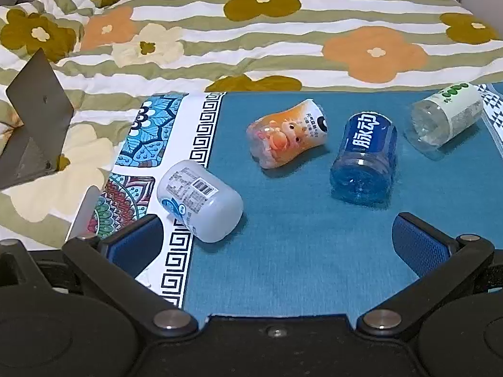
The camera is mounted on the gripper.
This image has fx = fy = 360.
Prompt: will need to grip the orange cartoon cup, how wide is it
Give it in centimetres. Reply in plain English.
Response: 5.5 centimetres or so.

Prompt: Point to a flowered quilt, then give the depth in centimetres.
Response: (266, 34), 102.6 centimetres

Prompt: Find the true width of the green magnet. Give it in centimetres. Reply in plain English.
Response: I'd need a view that shows the green magnet, and this one doesn't.

